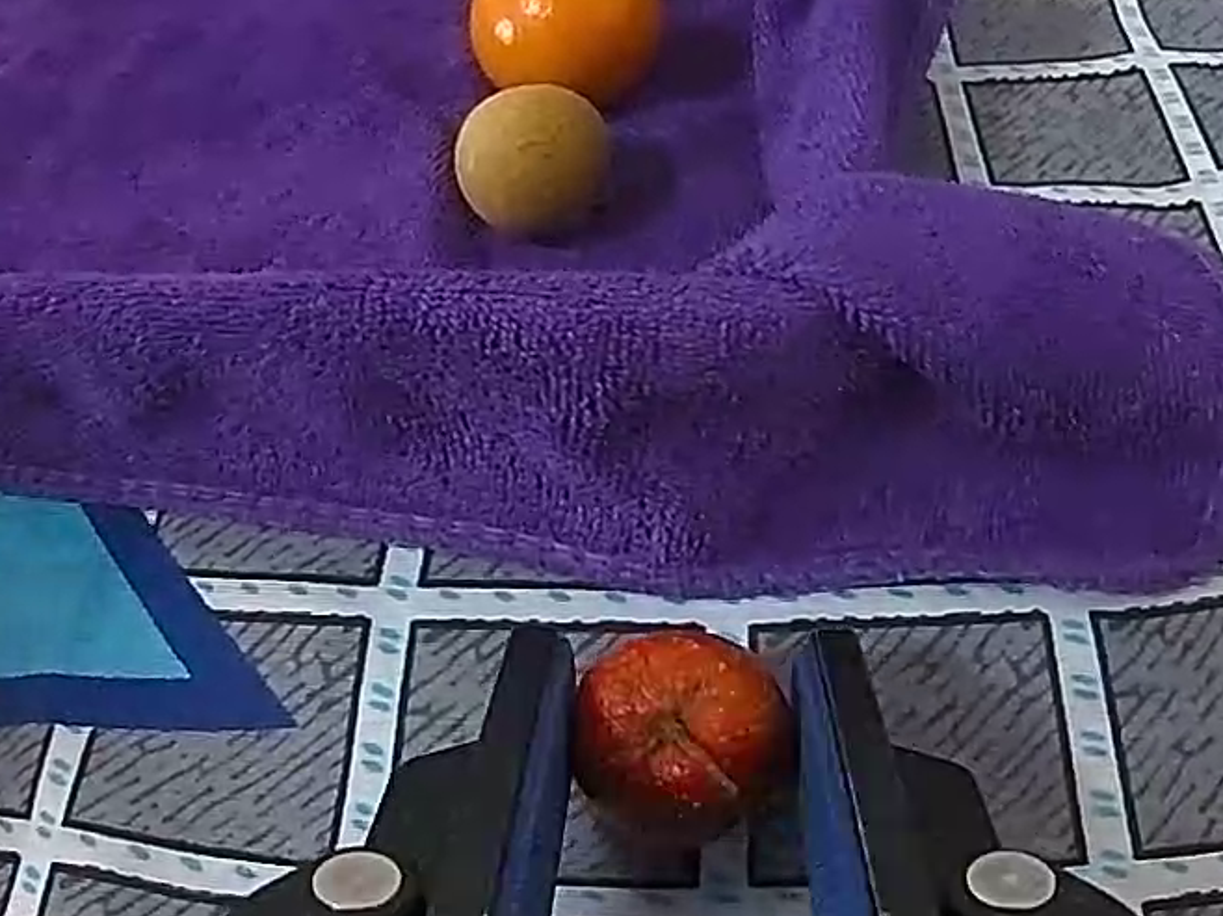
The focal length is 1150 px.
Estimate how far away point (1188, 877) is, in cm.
10.9
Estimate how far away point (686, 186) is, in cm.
18.8
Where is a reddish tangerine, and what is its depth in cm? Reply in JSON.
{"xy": [679, 745], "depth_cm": 10.7}
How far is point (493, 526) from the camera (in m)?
0.14
